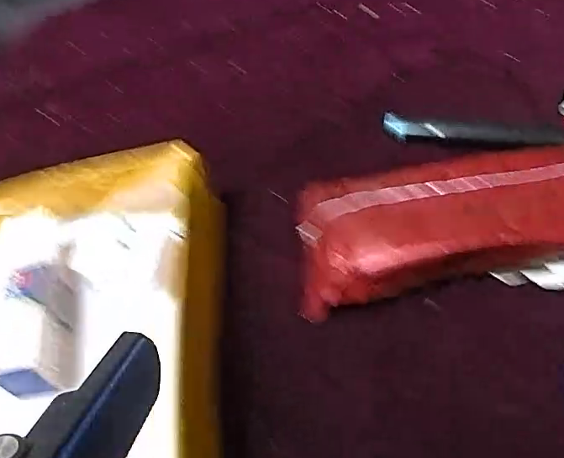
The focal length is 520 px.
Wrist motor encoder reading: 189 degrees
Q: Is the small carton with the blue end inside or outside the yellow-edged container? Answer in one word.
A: Inside
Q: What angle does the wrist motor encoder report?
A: The wrist motor encoder reports 189 degrees.
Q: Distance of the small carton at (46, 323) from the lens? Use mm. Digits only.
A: 248
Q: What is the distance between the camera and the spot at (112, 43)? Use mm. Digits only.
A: 507
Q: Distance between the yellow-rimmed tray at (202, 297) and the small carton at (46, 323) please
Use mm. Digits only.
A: 86
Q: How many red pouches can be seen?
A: There is one red pouch.
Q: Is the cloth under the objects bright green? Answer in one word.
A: No
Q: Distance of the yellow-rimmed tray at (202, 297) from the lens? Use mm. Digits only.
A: 253
